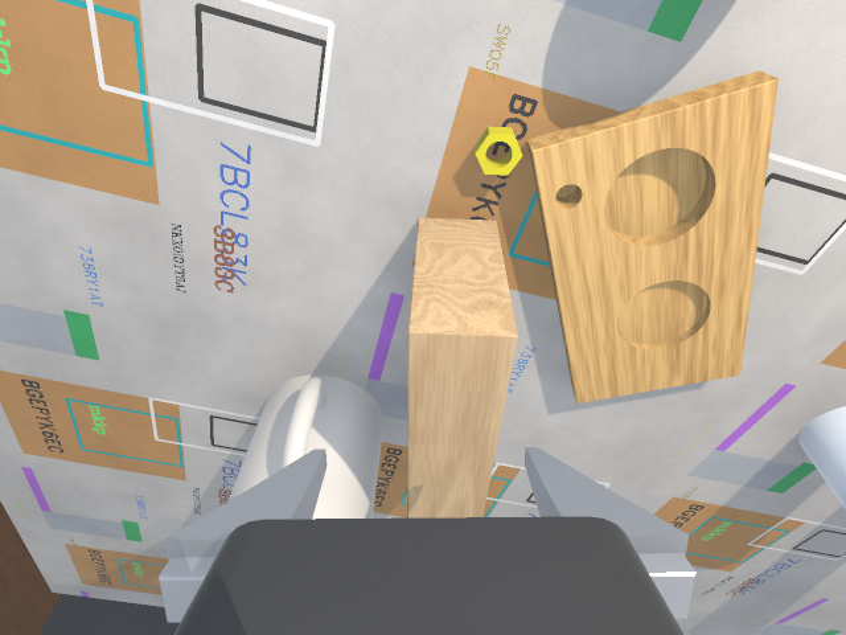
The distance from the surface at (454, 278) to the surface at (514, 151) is 6 centimetres.
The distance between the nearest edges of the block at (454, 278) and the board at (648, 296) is 2 centimetres.
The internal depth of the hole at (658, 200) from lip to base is 1 centimetre.
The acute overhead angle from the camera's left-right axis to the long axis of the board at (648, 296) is 72 degrees.
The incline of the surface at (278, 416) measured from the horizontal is 89 degrees.
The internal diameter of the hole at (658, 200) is 4 centimetres.
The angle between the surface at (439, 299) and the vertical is 0 degrees.
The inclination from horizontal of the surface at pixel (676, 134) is 0 degrees.
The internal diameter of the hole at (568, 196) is 1 centimetre.
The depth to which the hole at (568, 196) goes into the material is 1 centimetre.
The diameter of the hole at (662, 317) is 4 centimetres.
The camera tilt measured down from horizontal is 51 degrees.
